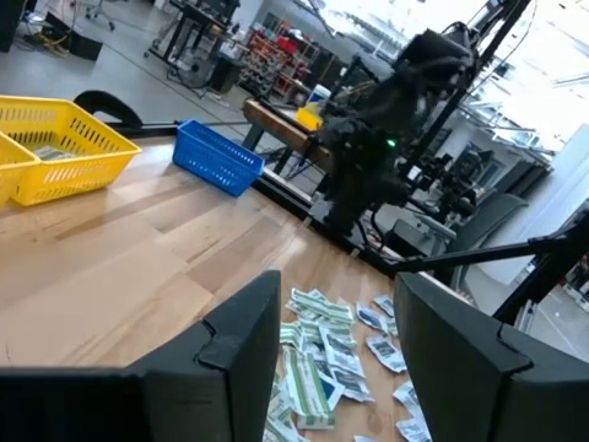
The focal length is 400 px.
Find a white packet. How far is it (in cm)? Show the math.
Position in the image: (388, 355)
Edge pixels: (371, 336), (403, 371)
Size in pixels = √((403 - 371)² + (371 - 336)²) = 47 px
True size ≈ 5.6 cm
Distance = focal length × true size / size in pixels = 400 × 5.6 / 47 = 47.7 cm
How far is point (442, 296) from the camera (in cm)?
8.7
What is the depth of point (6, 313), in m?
0.263
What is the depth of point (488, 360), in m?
0.062
